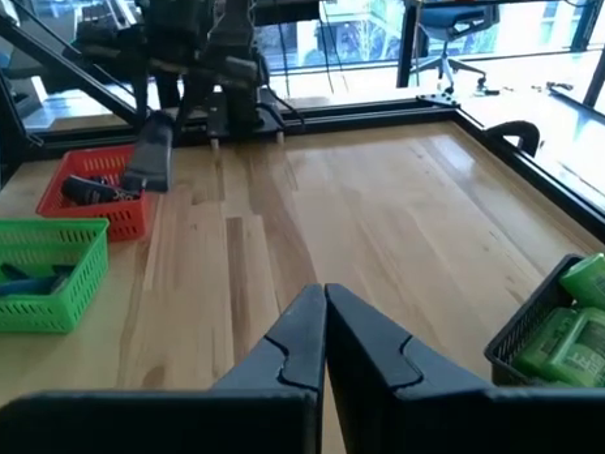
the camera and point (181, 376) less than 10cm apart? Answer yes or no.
no

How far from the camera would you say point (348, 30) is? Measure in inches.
Somewhere near 134.2in.

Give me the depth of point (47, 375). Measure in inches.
Somewhere near 13.3in.

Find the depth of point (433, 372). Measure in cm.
6.3cm.

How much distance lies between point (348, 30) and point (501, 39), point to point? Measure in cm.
Just about 132.4cm.

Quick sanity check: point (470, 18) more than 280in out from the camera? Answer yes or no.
no

